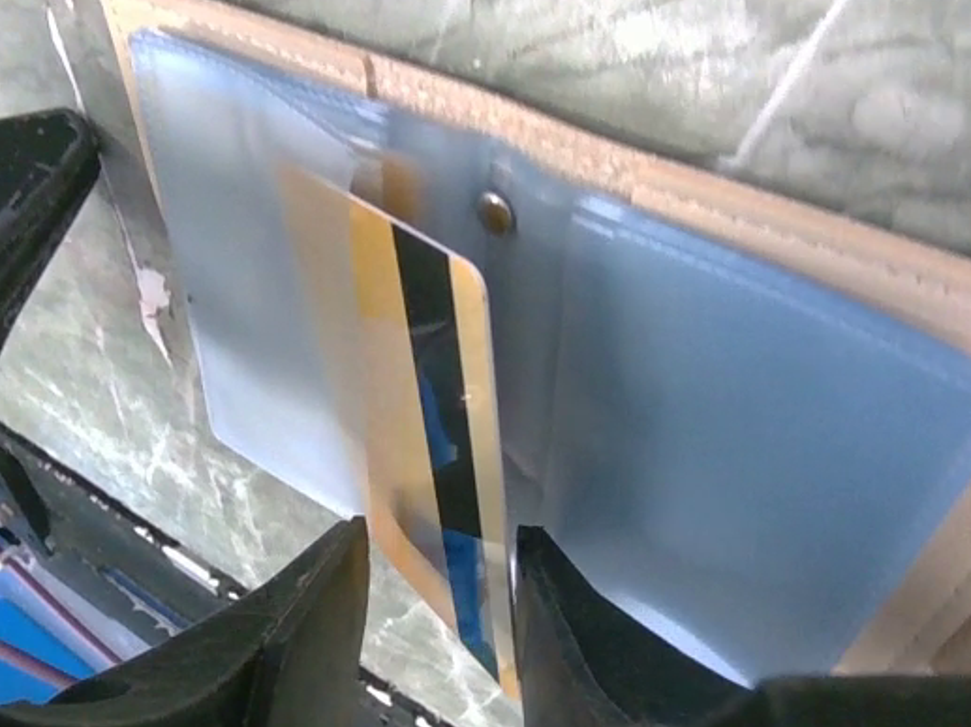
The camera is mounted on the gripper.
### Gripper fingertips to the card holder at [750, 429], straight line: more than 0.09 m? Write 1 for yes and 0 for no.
0

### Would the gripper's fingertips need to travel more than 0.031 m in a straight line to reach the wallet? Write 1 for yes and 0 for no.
1

